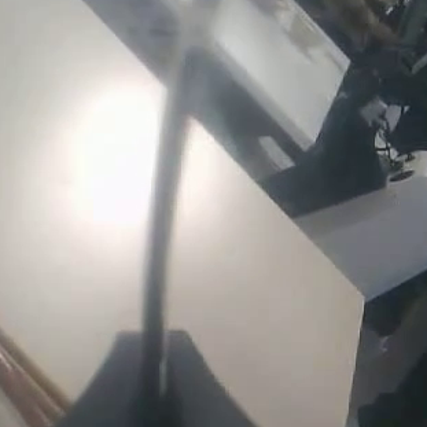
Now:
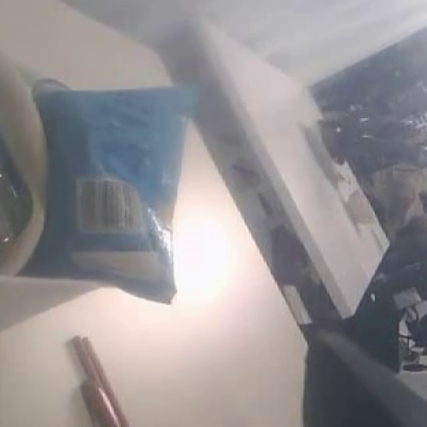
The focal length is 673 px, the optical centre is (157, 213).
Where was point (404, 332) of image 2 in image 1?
[381, 145]
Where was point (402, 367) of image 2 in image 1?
[389, 180]
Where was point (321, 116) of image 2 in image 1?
out of view
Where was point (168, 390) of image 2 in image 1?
[73, 285]
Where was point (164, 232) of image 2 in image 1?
out of view
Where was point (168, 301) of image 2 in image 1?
out of view
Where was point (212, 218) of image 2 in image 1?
[113, 86]
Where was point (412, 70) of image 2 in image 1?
out of view
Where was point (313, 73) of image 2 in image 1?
out of view
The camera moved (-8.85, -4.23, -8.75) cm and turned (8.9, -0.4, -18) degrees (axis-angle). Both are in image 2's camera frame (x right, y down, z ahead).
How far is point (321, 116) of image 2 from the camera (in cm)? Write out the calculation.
In image 1: out of view, so can't triangulate
Depth: about 260.0 cm
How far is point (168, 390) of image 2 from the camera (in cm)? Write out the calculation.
In image 1: (73, 285)
Lens distortion: small
Corrected for the turn = (73, 285) rotated by (-8.9, 0.4, 18) degrees = (40, 362)
Disparity in x = 40 - 168 = -128 px
Pixels from centre = 40 - 157 = -117 px
Depth = (focal length * move right - pixels from centre * move ahead) / disparity = (673 * (-8.85) - (-117) * (-8.75)) / (-128) = (-5956.05 - 1023.75) / (-128) = -6979.8 / (-128) = 54.5 cm
